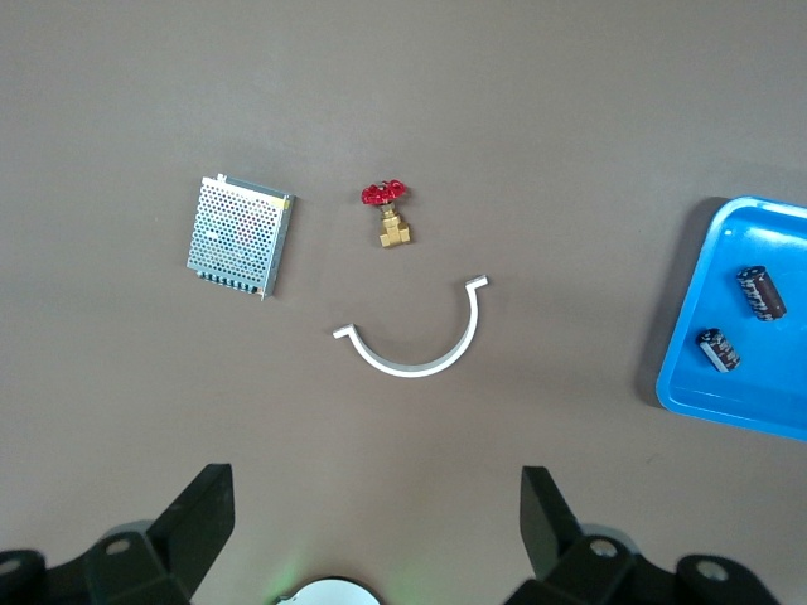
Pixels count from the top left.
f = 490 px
Operator: Find the depth of the tray at (760, 396).
A. 15.1 in B. 24.0 in C. 37.9 in
Robot: B.
Operator: Tell me how long the dark brown cylindrical electrolytic capacitor at (754, 280) is, end to end.
A. 2.6 in B. 1.3 in
Robot: A.
Operator: Give the depth of the white curved bracket at (435, 366) relative to the camera.
A. 39.5 in B. 23.8 in C. 14.4 in
Robot: B.
